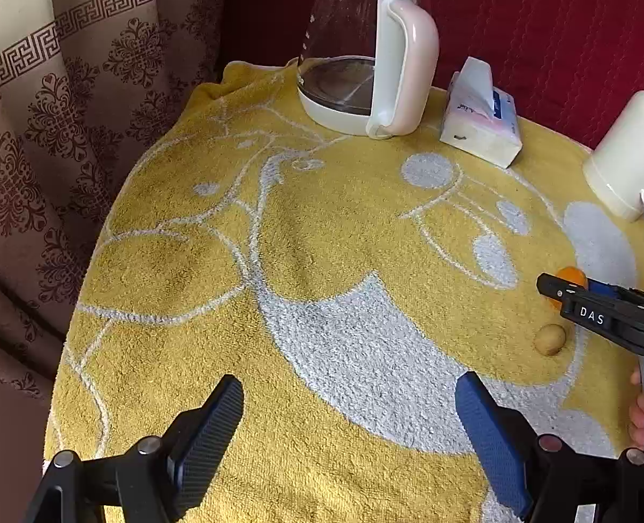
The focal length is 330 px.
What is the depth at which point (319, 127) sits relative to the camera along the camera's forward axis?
1.151ft

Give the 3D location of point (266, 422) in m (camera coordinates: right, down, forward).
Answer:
(-0.037, 0.100, 0.187)

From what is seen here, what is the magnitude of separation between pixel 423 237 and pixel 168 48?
0.675 metres

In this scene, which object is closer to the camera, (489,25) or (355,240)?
(355,240)

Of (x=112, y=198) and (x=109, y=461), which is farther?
(x=112, y=198)

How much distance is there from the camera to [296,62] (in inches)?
14.53

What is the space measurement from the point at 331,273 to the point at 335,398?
93 mm

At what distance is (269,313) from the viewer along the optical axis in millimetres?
226

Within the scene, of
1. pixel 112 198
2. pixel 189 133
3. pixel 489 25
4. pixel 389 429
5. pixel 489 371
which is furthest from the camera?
pixel 489 25

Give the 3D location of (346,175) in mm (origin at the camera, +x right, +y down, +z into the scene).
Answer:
(22, -80, 301)

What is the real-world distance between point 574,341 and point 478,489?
16.1 centimetres

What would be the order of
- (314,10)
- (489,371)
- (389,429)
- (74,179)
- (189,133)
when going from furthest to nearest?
(74,179)
(189,133)
(314,10)
(489,371)
(389,429)

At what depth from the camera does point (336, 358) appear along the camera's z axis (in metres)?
0.213

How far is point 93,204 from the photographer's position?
0.437m

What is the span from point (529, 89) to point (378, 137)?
653mm

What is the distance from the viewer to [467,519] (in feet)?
0.500

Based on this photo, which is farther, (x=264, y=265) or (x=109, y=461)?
(x=264, y=265)

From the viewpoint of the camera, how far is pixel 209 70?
28.76 inches

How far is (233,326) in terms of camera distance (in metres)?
0.218

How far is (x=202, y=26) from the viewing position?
0.596 meters

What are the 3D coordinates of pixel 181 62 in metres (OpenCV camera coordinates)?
(-0.328, -0.459, 0.606)

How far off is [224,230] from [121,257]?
92 millimetres

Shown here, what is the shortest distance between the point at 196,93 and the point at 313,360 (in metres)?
0.356
